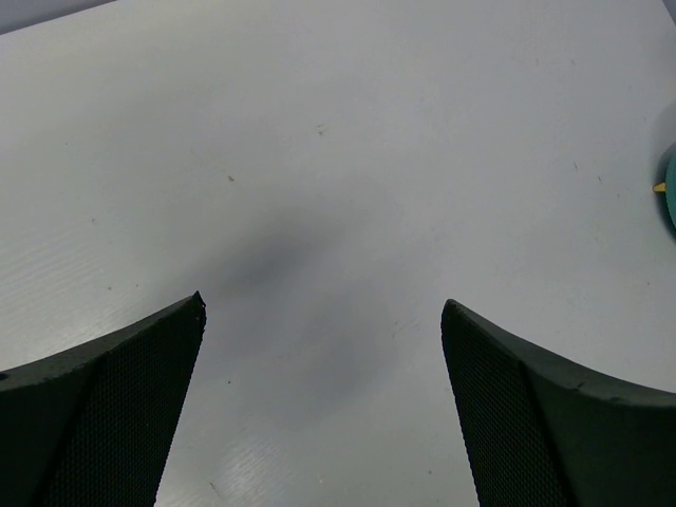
| the surface at (71, 73) depth | 0.268 m. |
| Euclidean the surface at (559, 107)–the surface at (168, 123) | 0.382 m. |
| the surface at (570, 482) z-depth | 0.067 m. |
| the surface at (55, 303) or the surface at (559, 107) in front | The surface at (55, 303). |
